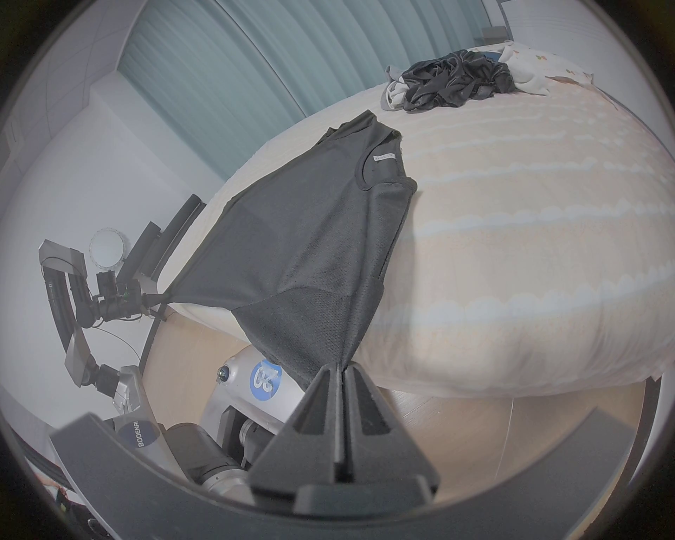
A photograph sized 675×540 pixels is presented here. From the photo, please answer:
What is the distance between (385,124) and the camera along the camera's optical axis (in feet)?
1.104

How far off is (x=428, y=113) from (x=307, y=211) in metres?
0.345

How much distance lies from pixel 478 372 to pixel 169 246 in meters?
2.632

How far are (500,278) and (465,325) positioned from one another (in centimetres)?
4.3

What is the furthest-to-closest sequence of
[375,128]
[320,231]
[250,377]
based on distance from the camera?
[250,377] > [375,128] > [320,231]

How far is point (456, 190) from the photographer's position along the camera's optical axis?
0.160m

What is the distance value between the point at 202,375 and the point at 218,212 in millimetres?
991

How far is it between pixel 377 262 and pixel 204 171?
293.5 cm

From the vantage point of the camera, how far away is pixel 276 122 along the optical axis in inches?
57.06

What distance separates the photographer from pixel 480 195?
0.142 m

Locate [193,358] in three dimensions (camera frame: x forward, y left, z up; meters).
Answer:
(1.016, 1.027, -0.627)

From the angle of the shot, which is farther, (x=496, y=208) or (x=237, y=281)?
(x=237, y=281)

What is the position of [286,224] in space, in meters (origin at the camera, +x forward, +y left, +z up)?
(0.254, 0.073, 0.067)

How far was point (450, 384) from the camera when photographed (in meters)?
0.113

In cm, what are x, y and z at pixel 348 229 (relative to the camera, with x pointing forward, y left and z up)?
(18.0, -1.2, 4.1)

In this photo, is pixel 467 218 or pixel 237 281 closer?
pixel 467 218

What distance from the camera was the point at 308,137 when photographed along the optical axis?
1.957ft

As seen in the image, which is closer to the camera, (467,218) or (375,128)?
(467,218)

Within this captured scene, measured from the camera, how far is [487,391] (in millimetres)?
97

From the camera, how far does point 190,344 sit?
3.684ft

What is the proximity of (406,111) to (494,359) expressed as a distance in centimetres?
51.4

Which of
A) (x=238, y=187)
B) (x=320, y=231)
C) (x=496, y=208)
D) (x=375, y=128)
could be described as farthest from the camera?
(x=238, y=187)

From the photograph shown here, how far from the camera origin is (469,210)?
141 mm
